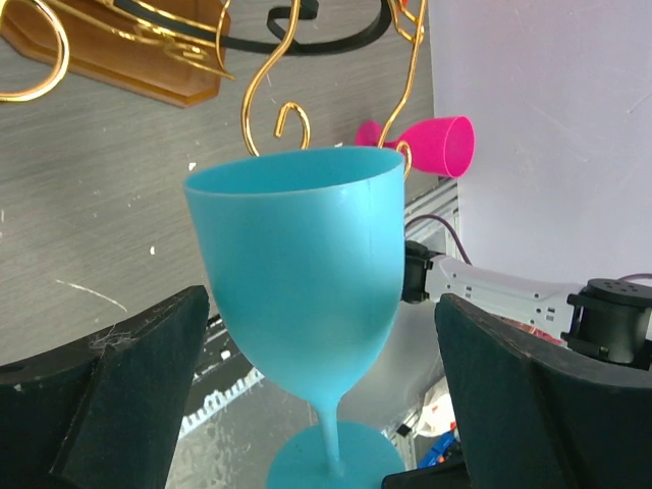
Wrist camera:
The distance from the camera to the spot at (108,246) comes out to 16.4 inches.
Comparing how far the spot at (506,336) and the spot at (321,184) are from the camera, the farther is the spot at (321,184).
The spot at (495,161) sits 31.4 inches from the camera.
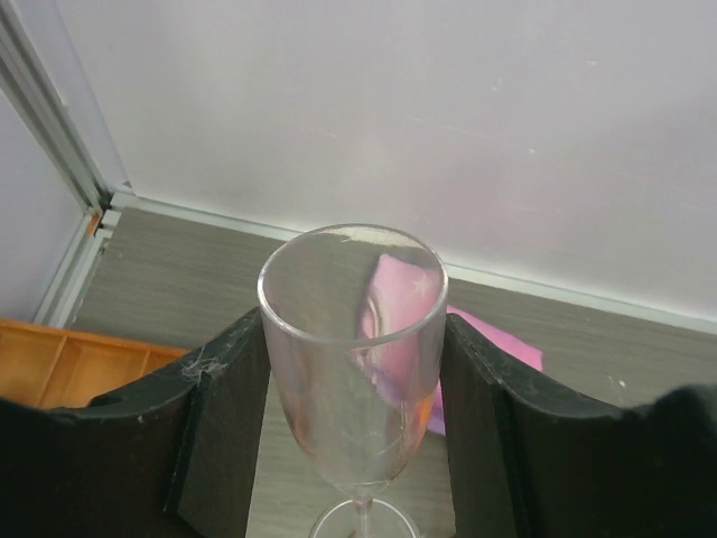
The distance from the camera to the spot at (255,183) comes out to 21.0 inches.
Comparing how far the spot at (477,261) and the spot at (511,460) are from the camera, the farther is the spot at (477,261).
The spot at (50,270) sits 21.4 inches from the camera.
